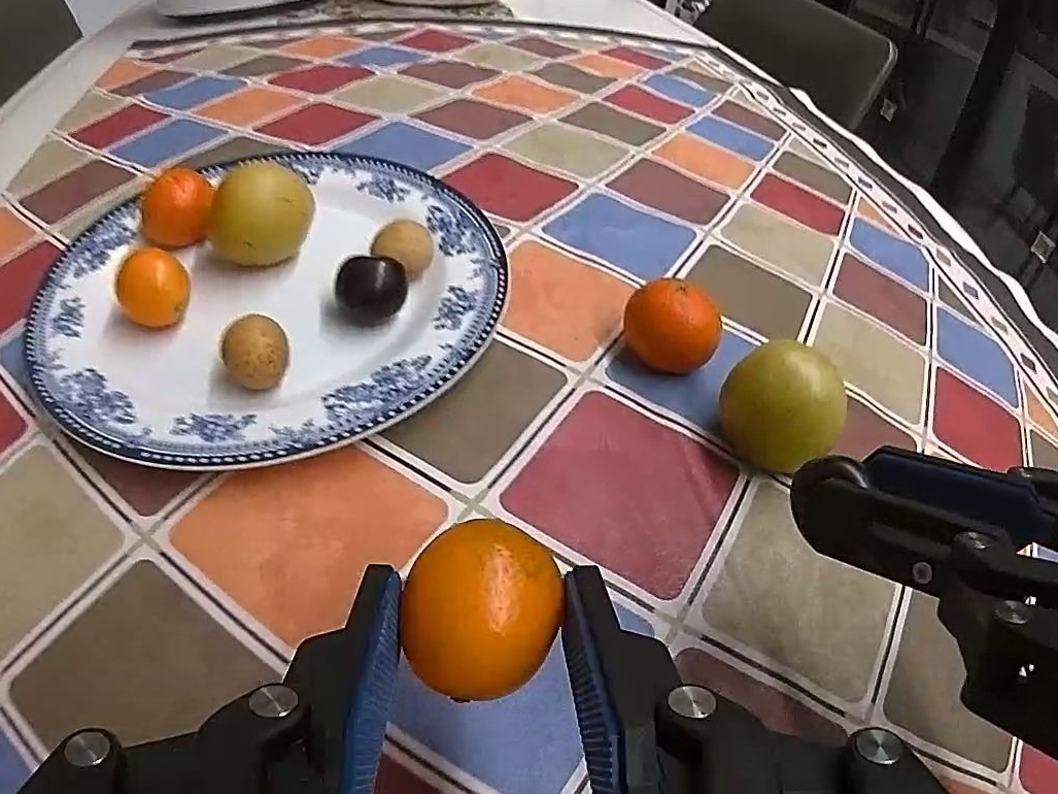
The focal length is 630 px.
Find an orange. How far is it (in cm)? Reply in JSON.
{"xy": [484, 610], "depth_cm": 10.3}
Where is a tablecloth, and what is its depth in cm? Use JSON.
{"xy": [304, 518], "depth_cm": 19.5}
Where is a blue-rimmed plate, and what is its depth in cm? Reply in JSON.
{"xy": [386, 404], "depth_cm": 21.2}
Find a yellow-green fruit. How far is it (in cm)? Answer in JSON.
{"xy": [263, 213], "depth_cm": 24.7}
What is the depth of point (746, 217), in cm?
35.9
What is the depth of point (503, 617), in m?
0.104
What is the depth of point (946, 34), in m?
1.038
